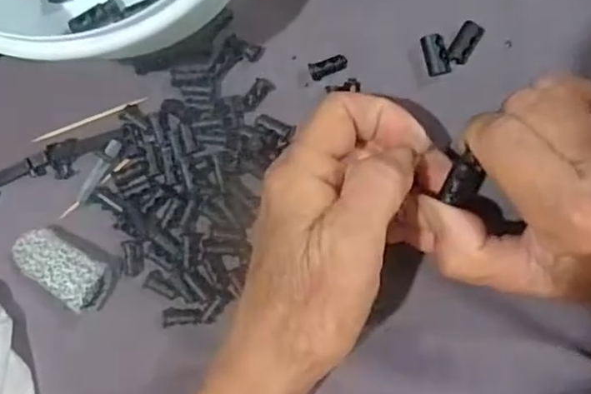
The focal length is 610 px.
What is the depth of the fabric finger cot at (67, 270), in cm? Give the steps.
Edge pixels: (21, 235), (105, 297)
Physical span ≈ 4.9 cm
Span in the image = sqrt((105 - 21)^2 + (297 - 235)^2) = 104 px
Depth = focal length * physical span / span in the image = 610 * 4.9 / 104 = 28.7 cm
